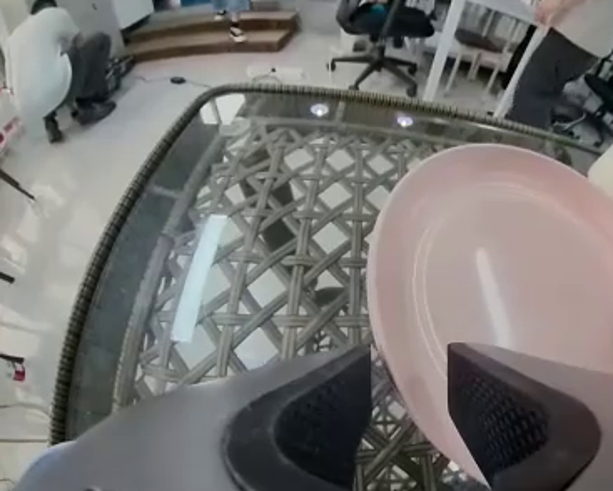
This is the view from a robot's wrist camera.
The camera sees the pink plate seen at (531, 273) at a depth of 11.3 centimeters.
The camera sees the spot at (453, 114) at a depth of 23.6 centimeters.
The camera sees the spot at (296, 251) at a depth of 18.9 centimeters.
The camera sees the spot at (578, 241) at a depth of 10.4 centimeters.
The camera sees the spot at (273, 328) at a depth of 16.6 centimeters.
